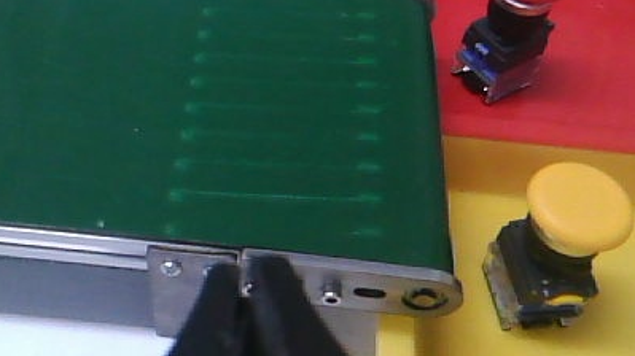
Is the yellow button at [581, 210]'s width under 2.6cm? no
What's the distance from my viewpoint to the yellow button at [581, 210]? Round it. 29cm
